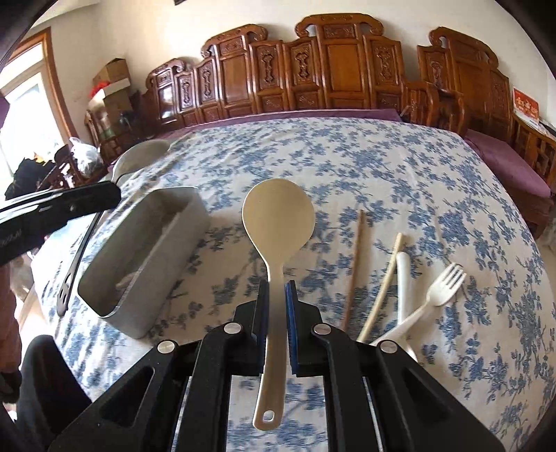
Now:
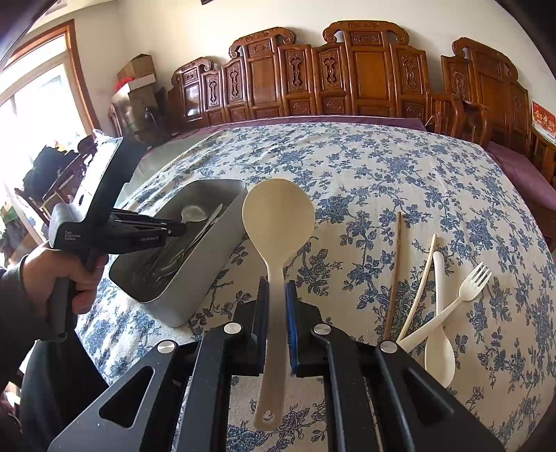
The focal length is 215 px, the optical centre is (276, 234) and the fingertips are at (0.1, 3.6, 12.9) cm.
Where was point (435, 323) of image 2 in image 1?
[399, 332]
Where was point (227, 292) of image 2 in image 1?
[182, 303]
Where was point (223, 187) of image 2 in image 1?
[178, 195]
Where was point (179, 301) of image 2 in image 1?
[138, 313]
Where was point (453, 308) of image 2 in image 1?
[420, 314]
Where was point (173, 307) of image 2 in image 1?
[133, 319]
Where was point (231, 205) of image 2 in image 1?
[183, 214]
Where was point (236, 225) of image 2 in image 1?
[191, 233]
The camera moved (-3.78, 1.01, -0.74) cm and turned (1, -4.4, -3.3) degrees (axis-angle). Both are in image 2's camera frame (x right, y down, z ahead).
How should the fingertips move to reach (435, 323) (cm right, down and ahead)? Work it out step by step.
In image 1: (399, 332)
Lens distortion: too large to triangulate
Depth by eye ≈ 14.0 cm
Right of the camera ≈ 14.2 cm
Down from the camera ≈ 7.9 cm
Offset = (right, down, depth) − fingertips = (14.2, 7.9, 14.0) − (0.1, 3.6, 12.9) = (14.1, 4.3, 1.1) cm
Between the fingers? no
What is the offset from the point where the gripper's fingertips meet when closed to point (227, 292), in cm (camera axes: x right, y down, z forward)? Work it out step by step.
In image 1: (182, 303)
Lens distortion: too large to triangulate
Depth by eye ≈ 22.3 cm
Right of the camera ≈ -5.3 cm
Down from the camera ≈ 6.3 cm
Offset = (right, down, depth) − fingertips = (-5.3, 6.3, 22.3) − (0.1, 3.6, 12.9) = (-5.4, 2.7, 9.4) cm
Between the fingers? no
